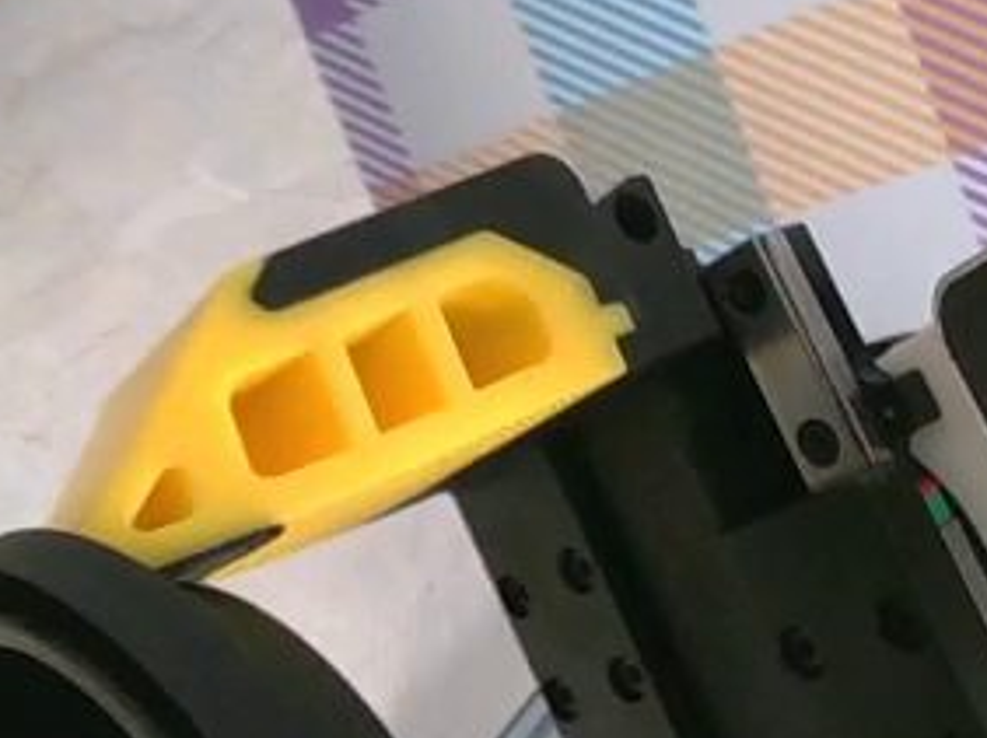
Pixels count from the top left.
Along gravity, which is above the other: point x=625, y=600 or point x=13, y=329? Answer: Point x=625, y=600
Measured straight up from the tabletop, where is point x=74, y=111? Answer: Approx. 0.0 inches
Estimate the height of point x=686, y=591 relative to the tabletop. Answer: Approx. 11.4 inches
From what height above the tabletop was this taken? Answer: Approx. 14.2 inches
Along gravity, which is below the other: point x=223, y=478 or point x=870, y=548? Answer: Point x=223, y=478
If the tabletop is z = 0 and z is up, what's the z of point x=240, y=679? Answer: Approx. 11.5 inches
